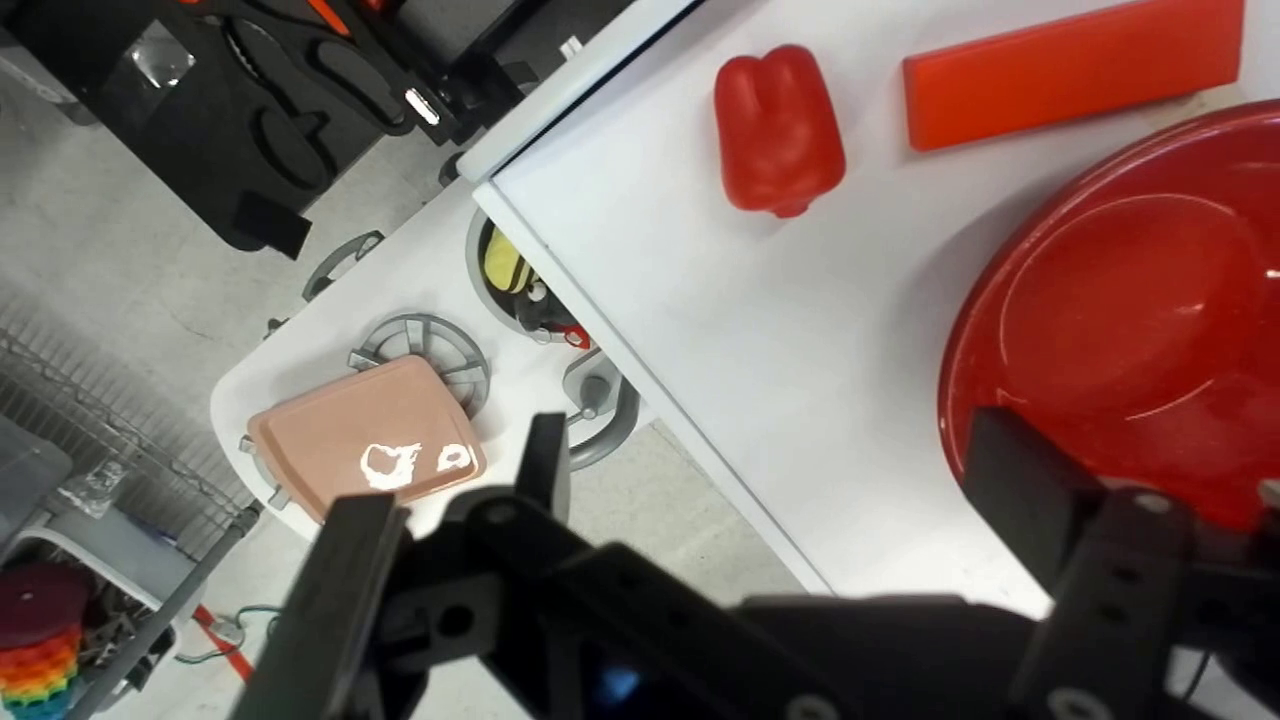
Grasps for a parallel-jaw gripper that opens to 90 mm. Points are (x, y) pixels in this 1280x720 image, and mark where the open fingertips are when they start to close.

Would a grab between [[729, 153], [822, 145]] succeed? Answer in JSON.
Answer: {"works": false, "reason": "too_narrow"}

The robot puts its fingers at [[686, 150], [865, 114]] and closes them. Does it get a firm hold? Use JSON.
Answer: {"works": true}

